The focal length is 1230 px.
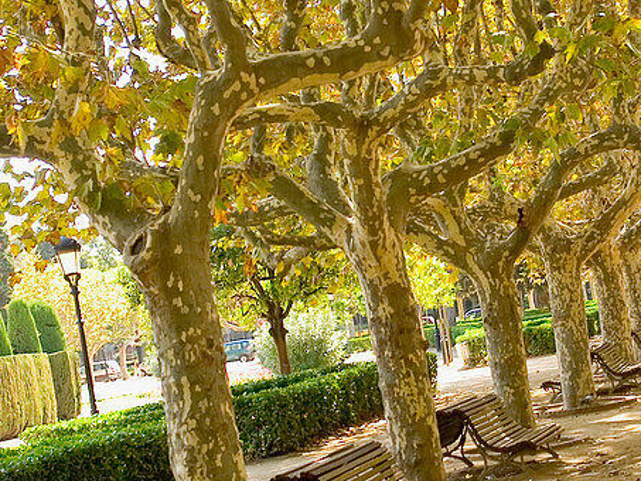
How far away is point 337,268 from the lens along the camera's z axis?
79.3ft

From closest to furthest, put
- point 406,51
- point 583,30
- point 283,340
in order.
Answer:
point 406,51
point 583,30
point 283,340

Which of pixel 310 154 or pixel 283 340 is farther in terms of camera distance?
pixel 283 340

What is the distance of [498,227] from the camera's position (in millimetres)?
17127

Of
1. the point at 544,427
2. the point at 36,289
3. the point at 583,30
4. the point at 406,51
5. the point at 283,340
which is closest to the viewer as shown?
the point at 406,51

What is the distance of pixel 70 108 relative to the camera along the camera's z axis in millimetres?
7791

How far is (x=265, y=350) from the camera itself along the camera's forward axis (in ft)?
112

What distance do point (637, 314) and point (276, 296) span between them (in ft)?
37.7

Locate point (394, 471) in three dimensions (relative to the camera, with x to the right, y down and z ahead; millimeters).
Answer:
(662, 2081, 10983)

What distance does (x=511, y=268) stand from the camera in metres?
15.8

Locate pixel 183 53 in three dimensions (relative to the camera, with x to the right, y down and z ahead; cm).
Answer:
(-115, -157, 1038)

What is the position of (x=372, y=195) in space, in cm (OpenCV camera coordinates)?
(50, -42, 1176)

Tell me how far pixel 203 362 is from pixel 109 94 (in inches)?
68.9

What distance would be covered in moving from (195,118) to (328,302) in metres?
20.9

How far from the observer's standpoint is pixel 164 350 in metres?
7.62

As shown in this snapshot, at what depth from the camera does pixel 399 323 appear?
11.9 metres

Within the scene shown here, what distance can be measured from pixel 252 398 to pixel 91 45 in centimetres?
1249

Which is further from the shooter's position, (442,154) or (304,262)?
(304,262)

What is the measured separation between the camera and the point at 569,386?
1939 centimetres

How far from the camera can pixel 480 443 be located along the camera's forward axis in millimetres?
13025

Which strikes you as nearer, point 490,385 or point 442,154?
point 442,154

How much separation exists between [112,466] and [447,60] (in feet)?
21.0

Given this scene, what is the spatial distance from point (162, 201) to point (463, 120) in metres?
6.29
